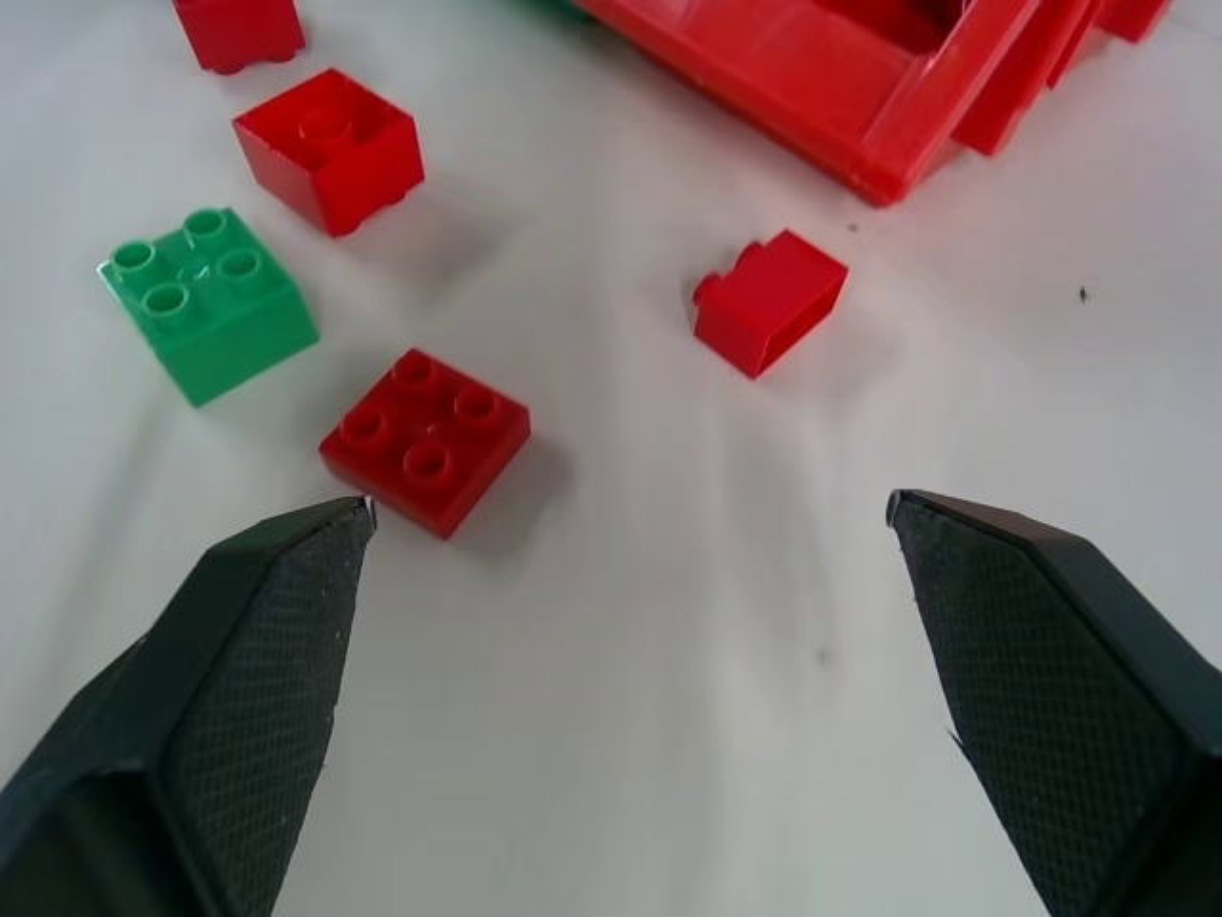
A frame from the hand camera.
Turn this picture upside down. Is the green block seen at [214, 304] then on the right or left of the small red block seen at [783, 285]? Right.
After swapping the green block seen at [214, 304] with the small red block seen at [783, 285], is the green block seen at [214, 304] on the left or right side of the small red block seen at [783, 285], as seen by the camera? Right.
